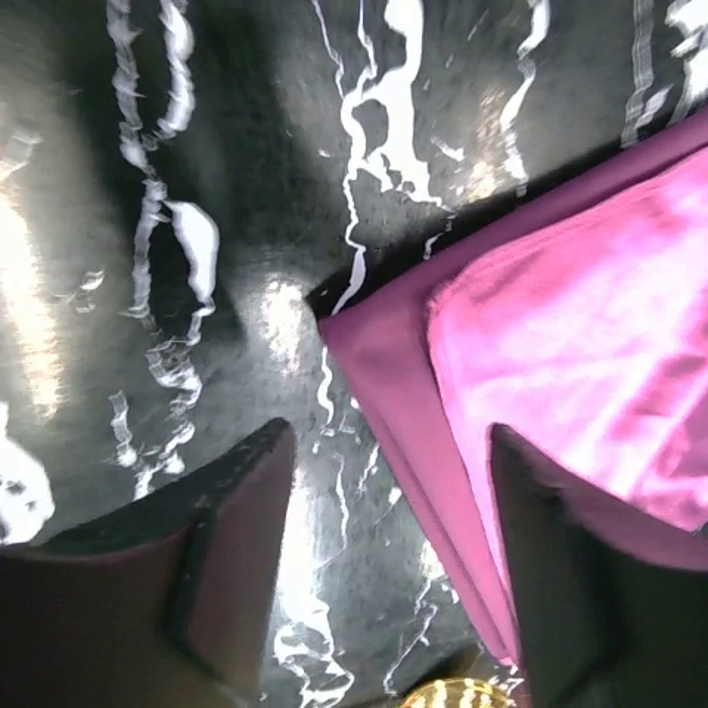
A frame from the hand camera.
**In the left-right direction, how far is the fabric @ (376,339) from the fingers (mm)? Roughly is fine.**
left: 5 millimetres

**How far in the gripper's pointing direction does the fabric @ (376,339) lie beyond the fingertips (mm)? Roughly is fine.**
around 32 millimetres

